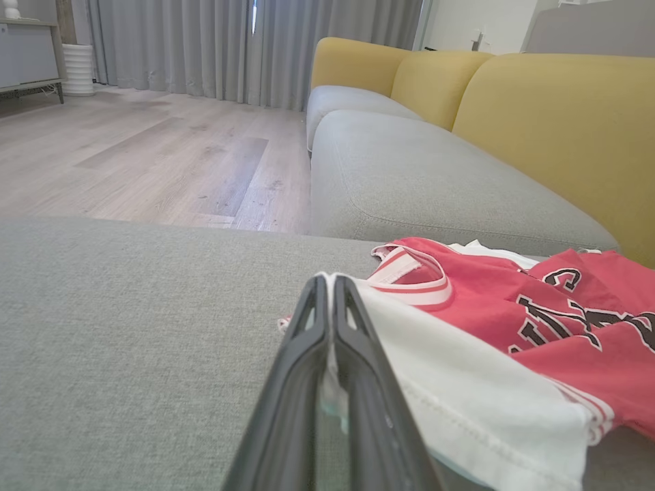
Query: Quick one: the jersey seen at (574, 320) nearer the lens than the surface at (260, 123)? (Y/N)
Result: Y
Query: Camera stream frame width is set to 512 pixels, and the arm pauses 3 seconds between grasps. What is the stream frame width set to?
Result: 512 pixels
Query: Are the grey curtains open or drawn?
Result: Mostly drawn
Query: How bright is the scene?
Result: The scene is bright and evenly lit, with a slightly washed-out look.
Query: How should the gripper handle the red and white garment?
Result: Pinch the fabric edge and lift slowly
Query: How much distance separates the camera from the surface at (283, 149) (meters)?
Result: 2.076 metres
